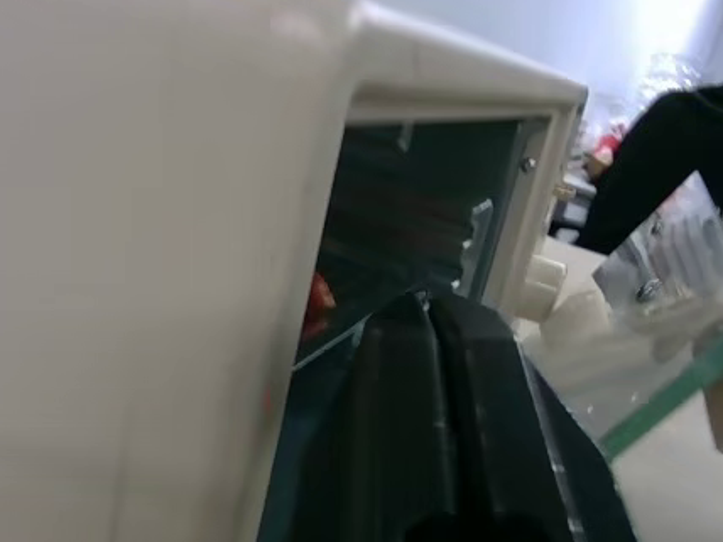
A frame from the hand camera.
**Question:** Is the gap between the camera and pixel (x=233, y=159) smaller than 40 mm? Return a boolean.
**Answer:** False

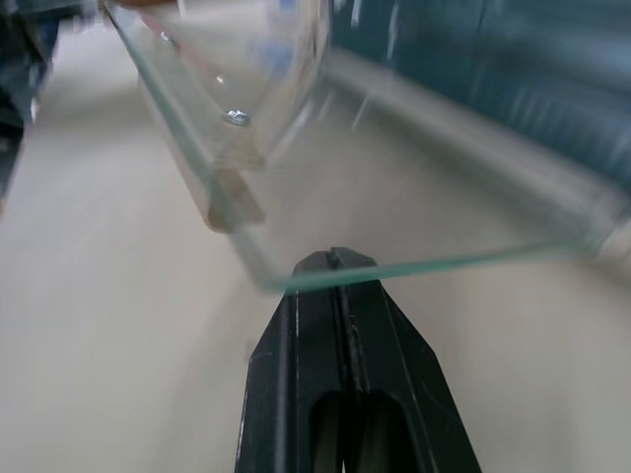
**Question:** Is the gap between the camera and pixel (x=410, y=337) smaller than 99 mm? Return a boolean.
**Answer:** True

